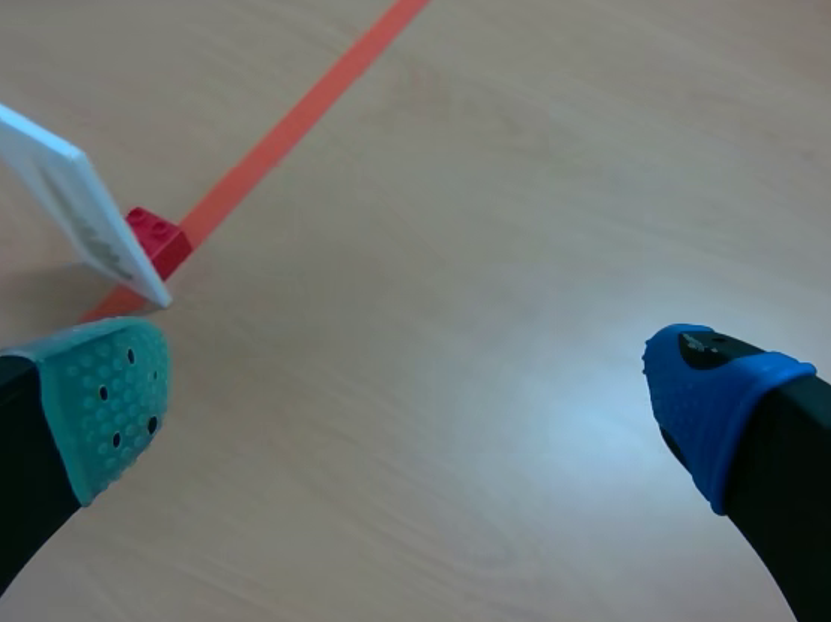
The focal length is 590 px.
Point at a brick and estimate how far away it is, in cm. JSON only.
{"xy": [157, 242], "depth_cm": 31.4}
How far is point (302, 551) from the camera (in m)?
0.28
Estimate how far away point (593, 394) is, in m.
0.32
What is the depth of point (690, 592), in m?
0.28
